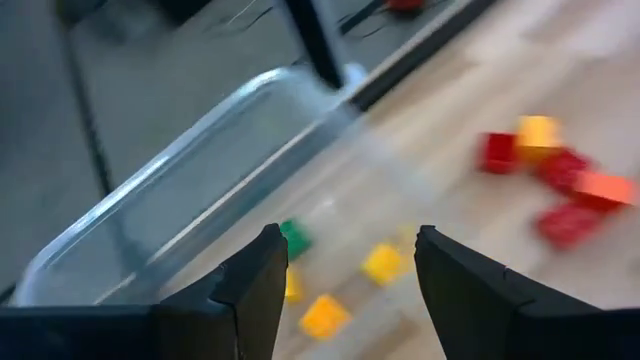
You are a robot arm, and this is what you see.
Of the red block at column 498, row 155 and the yellow block at column 325, row 319, the object located farther from the end-effector's fingertips is the red block.
The yellow block at column 325, row 319 is the target; the vertical direction the orange block at column 605, row 191 needs to travel in the image is down.
The horizontal direction the orange block at column 605, row 191 must move in the image to reach the green block at column 298, row 239 is left.
Toward the yellow block at column 325, row 319, the green block at column 298, row 239 must move in the image in this vertical direction: down.
